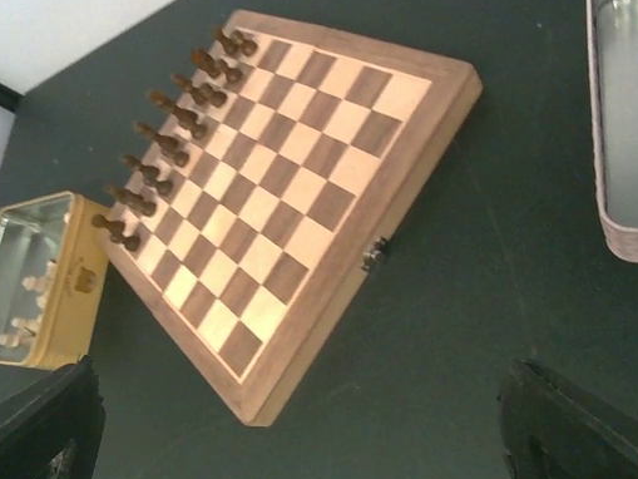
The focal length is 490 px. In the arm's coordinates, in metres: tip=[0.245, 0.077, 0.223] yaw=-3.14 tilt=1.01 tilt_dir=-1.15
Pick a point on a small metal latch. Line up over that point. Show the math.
Small metal latch: pixel (375, 255)
Going straight down, the gripper lands at: (522, 422)
Error right in the picture ≈ -0.072 m
Error up in the picture ≈ 0.106 m
Picture right, in the arm's axes = (cos(yaw), sin(yaw)) = (cos(-3.14), sin(-3.14)) = (-1.000, -0.002)
Picture up, in the arm's axes = (-sin(yaw), cos(yaw)) = (0.002, -1.000)
Move = error right × picture right + error up × picture up = -0.072 × (-1.000, -0.002) + 0.106 × (0.002, -1.000) = (0.072, -0.106) m
Goal = tip + move = (0.245, 0.077) + (0.072, -0.106) = (0.317, -0.029) m
Length of the move = √(0.072² + (-0.106)²) = 0.128 m
Lined up to begin with (within 0.02 m)? 0.128 ≥ 0.02, so no
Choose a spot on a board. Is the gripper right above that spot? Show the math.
Board: pixel (308, 167)
Going straight down, the gripper lands at: (522, 422)
Error right in the picture ≈ -0.116 m
Error up in the picture ≈ 0.183 m
Picture right, in the arm's axes = (cos(yaw), sin(yaw)) = (cos(-3.14), sin(-3.14)) = (-1.000, -0.002)
Picture up, in the arm's axes = (-sin(yaw), cos(yaw)) = (0.002, -1.000)
Move = error right × picture right + error up × picture up = -0.116 × (-1.000, -0.002) + 0.183 × (0.002, -1.000) = (0.116, -0.183) m
Goal = tip + move = (0.245, 0.077) + (0.116, -0.183) = (0.361, -0.106) m
Length of the move = √(0.116² + (-0.183)²) = 0.217 m
Lined up (within 0.02 m)? 0.217 ≥ 0.02, so no
